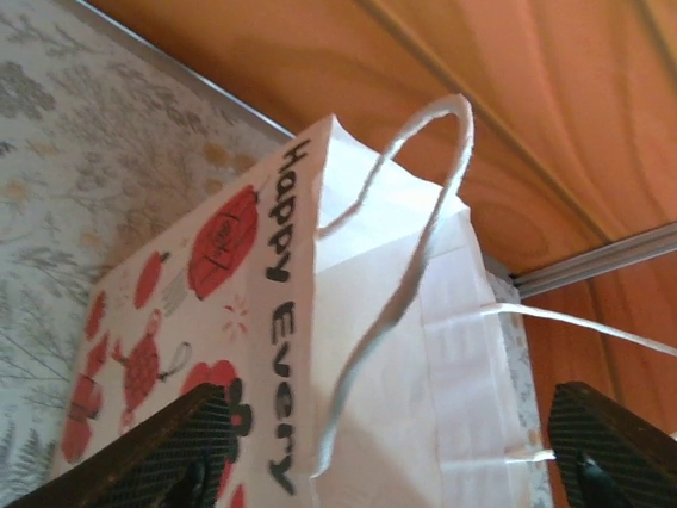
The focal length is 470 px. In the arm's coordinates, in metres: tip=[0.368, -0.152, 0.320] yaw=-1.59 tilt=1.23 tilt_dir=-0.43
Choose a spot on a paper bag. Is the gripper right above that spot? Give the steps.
Paper bag: at (253, 302)
Going straight down, the gripper lands: left of the picture
Offset right in the picture: about 0.015 m
Offset up in the picture: about 0.057 m
Picture right, in the arm's axes = (cos(yaw), sin(yaw)) = (cos(-1.59), sin(-1.59)) = (-0.019, -1.000)
Picture up, in the arm's axes = (-sin(yaw), cos(yaw)) = (1.000, -0.019)
Move = offset right * picture right + offset up * picture up = 0.015 * (-0.019, -1.000) + 0.057 * (1.000, -0.019) = (0.057, -0.016) m
Goal = tip + move = (0.368, -0.152) + (0.057, -0.016) = (0.425, -0.168) m
Distance to move = sqrt(0.057^2 + (-0.016)^2) = 0.059 m
Lined up (within 0.02 m)? 0.059 >= 0.02, so no
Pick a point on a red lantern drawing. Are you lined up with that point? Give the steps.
Red lantern drawing: at (223, 242)
Going straight down, the gripper lands: left of the picture
Offset right in the picture: about 0.011 m
Offset up in the picture: about 0.097 m
Picture right, in the arm's axes = (cos(yaw), sin(yaw)) = (cos(-1.59), sin(-1.59)) = (-0.019, -1.000)
Picture up, in the arm's axes = (-sin(yaw), cos(yaw)) = (1.000, -0.019)
Move = offset right * picture right + offset up * picture up = 0.011 * (-0.019, -1.000) + 0.097 * (1.000, -0.019) = (0.097, -0.013) m
Goal = tip + move = (0.368, -0.152) + (0.097, -0.013) = (0.465, -0.165) m
Distance to move = sqrt(0.097^2 + (-0.013)^2) = 0.098 m
Lined up (within 0.02 m)? 0.098 >= 0.02, so no
